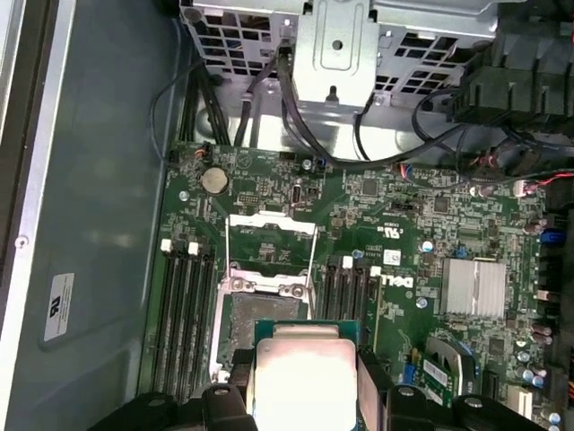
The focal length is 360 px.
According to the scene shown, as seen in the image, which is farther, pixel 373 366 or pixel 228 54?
pixel 228 54

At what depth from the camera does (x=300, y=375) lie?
0.476ft

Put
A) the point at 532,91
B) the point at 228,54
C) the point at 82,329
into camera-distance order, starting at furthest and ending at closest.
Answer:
the point at 228,54
the point at 532,91
the point at 82,329

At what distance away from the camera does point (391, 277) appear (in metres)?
0.278

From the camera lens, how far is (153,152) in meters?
0.260

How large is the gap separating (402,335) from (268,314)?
4.12 inches

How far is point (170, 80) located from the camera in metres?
0.276

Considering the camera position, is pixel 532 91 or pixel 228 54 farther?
pixel 228 54

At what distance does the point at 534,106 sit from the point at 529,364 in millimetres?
193

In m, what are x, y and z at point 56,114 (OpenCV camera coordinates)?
(-0.088, -0.040, 0.135)

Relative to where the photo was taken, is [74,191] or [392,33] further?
[392,33]

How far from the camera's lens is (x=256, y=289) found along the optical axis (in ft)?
0.893

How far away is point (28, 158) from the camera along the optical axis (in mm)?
133

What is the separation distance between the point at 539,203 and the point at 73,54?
1.077 ft

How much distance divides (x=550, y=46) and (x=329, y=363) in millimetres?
224

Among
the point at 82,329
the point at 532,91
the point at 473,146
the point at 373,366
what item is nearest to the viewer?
the point at 373,366

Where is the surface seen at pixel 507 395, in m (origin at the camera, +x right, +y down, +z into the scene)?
(0.171, 0.135, 0.270)

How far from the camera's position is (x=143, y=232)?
25.7 centimetres

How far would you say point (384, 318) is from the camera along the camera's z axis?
27.5 cm

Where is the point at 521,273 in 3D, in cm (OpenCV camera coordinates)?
(18.7, 4.3, 27.8)

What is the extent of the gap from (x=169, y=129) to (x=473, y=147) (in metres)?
0.250

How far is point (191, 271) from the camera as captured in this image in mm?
274

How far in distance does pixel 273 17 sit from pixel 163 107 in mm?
107
